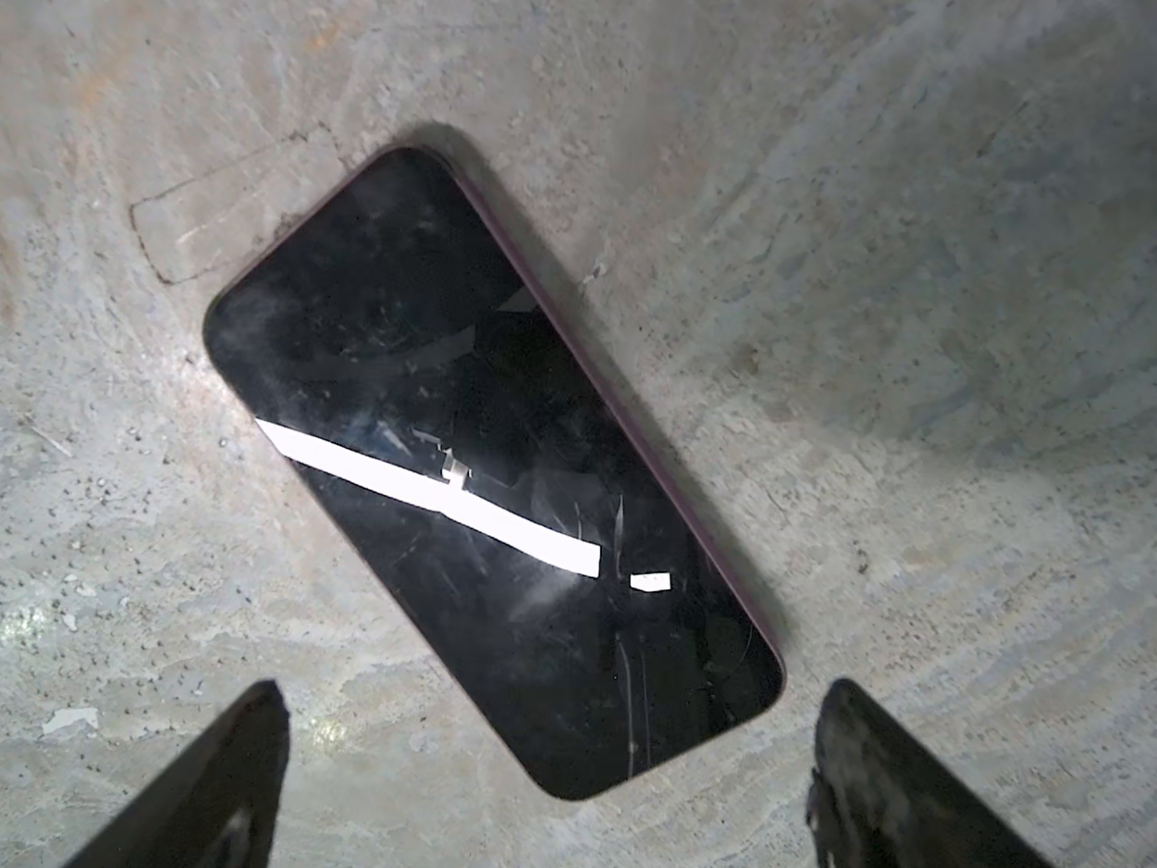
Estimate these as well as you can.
**Question:** What's the camera's distance to the phone at <492, 468>? Roughly is fine. Write numbers in words.
**Answer:** Fourteen centimetres

**Question:** narrower than 4 centimetres, the phone at <492, 468>? True or false?
**Answer:** False

**Question:** What's the physical length of the phone at <492, 468>? Roughly is fine. Write numbers in words.
**Answer:** Fifteen centimetres

